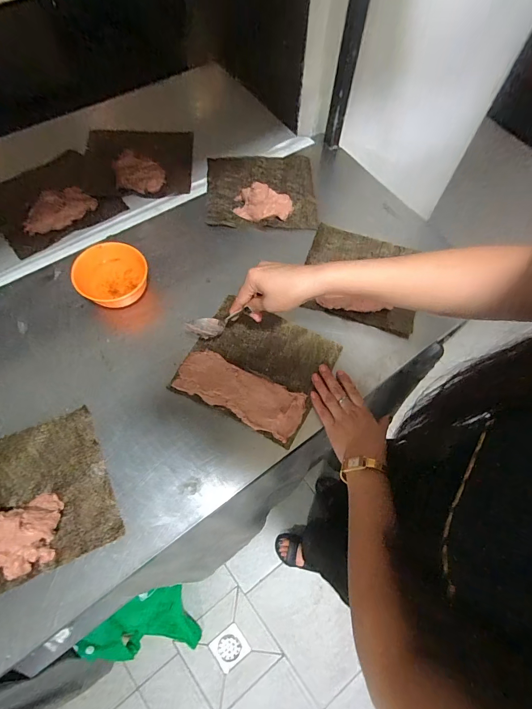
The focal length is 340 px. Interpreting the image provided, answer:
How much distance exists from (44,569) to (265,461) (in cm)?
28.9

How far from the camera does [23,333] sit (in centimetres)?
54.2

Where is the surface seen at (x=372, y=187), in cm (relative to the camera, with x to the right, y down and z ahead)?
(20.9, -31.1, 71.5)

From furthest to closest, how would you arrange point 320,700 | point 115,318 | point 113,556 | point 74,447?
point 320,700
point 115,318
point 74,447
point 113,556

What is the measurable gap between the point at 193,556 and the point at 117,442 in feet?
1.254

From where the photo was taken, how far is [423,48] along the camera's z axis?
37.72 inches

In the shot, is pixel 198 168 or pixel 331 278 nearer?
pixel 331 278

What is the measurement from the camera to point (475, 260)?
13.87 inches

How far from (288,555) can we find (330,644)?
0.295 meters

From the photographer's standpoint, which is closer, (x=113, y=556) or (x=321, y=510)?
(x=113, y=556)

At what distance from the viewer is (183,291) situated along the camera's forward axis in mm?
595

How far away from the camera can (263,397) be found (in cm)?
48.1

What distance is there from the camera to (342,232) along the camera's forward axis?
65.4 centimetres

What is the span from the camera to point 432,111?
1.149m

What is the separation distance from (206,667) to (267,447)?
96.6cm

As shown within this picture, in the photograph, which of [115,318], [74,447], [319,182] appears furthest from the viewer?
[319,182]

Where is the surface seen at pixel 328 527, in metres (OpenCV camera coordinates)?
(0.222, 0.622, 1.115)

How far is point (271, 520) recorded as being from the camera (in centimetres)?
113.8

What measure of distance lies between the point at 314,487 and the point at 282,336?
0.851 m

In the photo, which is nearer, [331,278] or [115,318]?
[331,278]

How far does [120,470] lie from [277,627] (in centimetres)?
94.3

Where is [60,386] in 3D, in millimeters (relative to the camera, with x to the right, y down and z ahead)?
(-295, 54, 501)

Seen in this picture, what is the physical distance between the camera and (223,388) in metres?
0.489
